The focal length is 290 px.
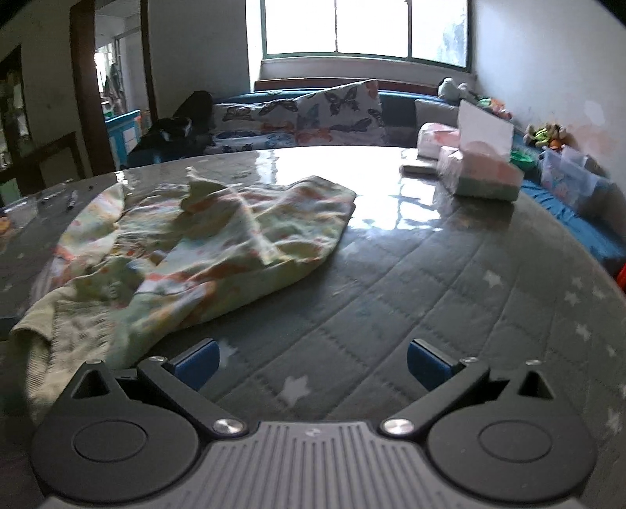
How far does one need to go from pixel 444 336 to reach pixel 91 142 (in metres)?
3.108

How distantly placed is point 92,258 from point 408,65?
2.965m

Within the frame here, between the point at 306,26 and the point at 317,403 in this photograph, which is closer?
the point at 317,403

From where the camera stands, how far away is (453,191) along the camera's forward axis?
38.6 cm

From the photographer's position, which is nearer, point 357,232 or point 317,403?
point 317,403

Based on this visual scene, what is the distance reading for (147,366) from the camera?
0.078m

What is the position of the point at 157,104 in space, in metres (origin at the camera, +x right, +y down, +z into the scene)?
(-1.257, -1.343, 1.794)

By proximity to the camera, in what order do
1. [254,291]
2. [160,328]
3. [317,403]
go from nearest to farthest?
[317,403], [160,328], [254,291]

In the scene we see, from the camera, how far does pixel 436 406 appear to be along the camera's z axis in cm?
6.2

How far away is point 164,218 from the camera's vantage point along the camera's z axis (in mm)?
356

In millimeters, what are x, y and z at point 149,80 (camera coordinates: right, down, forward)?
(-1311, -1524, 1660)

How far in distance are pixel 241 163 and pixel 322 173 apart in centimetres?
16.9

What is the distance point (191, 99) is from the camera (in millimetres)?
1640

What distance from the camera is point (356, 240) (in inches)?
11.57

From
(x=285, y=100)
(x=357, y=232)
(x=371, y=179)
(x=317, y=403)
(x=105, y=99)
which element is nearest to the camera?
(x=317, y=403)

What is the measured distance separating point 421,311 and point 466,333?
4.1 centimetres

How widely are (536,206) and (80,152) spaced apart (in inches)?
127.87

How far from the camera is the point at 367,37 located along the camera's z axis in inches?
82.32

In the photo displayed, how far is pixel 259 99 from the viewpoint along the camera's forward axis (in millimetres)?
1763

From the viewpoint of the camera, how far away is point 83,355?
167 mm

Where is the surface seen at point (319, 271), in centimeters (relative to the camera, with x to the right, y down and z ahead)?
(0.5, 0.0, 25.5)

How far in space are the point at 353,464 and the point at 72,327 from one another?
256 mm

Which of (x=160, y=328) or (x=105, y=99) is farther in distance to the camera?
(x=105, y=99)
